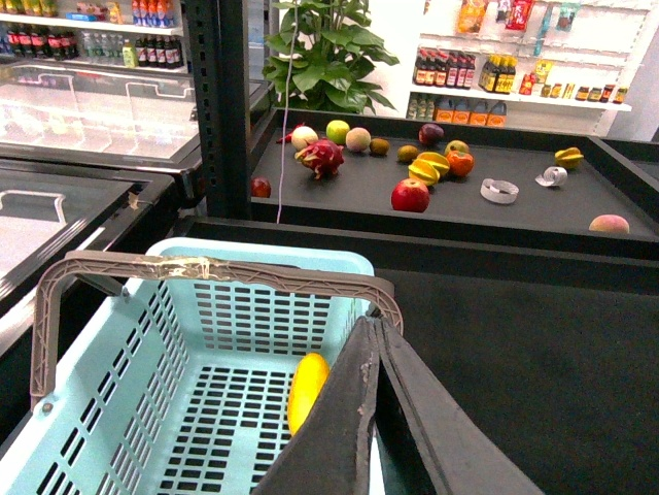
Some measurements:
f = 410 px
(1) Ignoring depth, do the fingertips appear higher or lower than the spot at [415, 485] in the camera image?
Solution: In the camera image, the fingertips appear higher than the spot at [415, 485].
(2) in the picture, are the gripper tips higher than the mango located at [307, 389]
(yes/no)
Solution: Yes.
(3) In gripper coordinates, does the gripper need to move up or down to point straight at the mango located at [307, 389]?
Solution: Go down.
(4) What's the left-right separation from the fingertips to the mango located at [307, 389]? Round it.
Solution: Best guess: 4 cm left.
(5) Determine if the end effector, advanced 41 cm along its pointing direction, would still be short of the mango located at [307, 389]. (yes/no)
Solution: no
